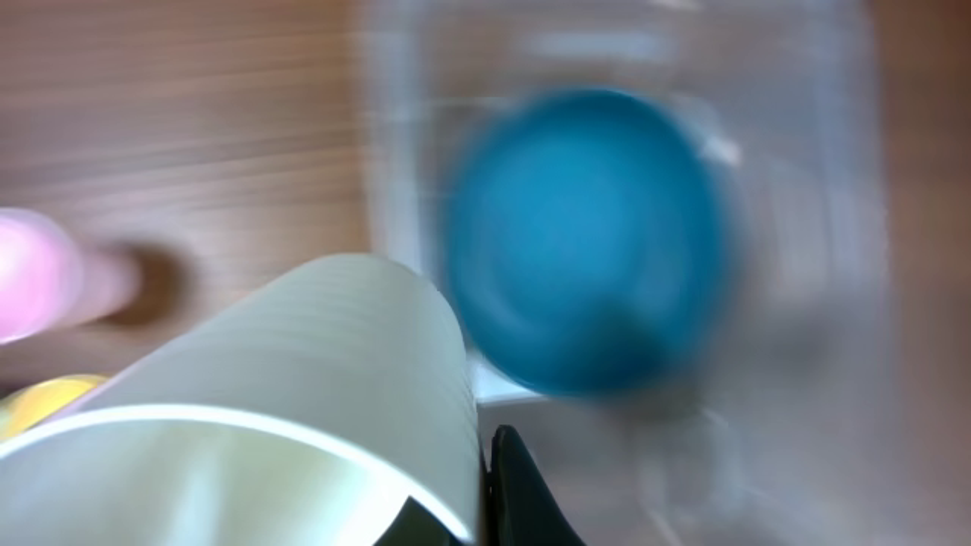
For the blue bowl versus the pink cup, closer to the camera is the pink cup.
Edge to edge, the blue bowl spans 208 mm.
